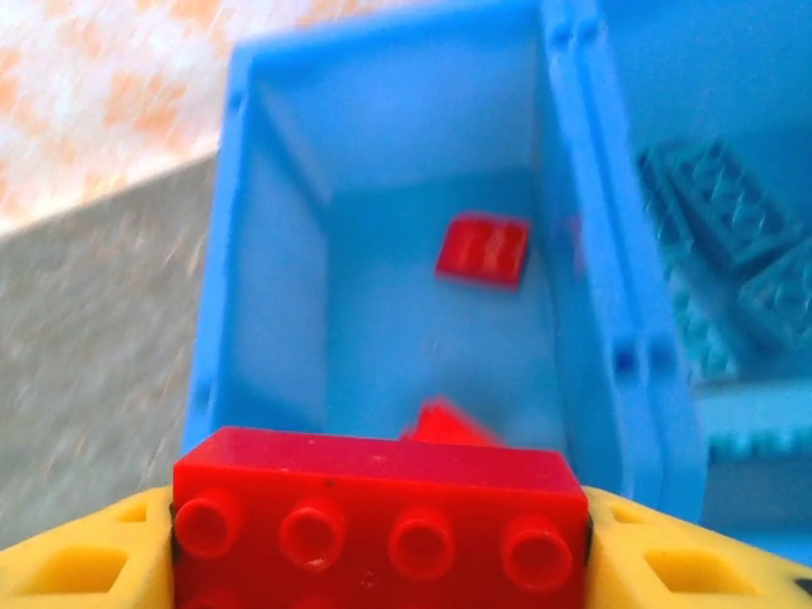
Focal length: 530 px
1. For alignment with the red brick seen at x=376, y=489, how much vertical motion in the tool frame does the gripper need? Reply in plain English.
About 21 millimetres up.
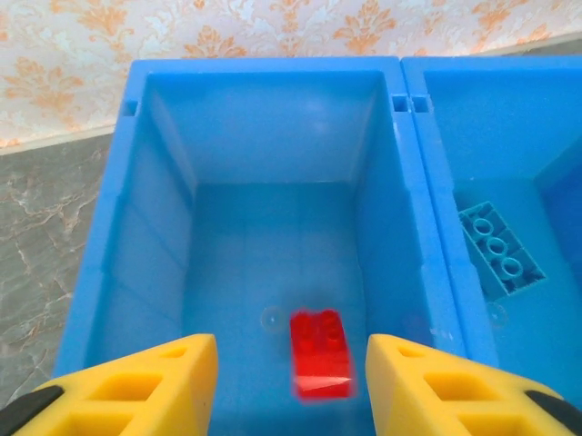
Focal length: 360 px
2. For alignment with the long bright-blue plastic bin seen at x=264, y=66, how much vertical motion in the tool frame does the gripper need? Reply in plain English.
About 62 millimetres up.
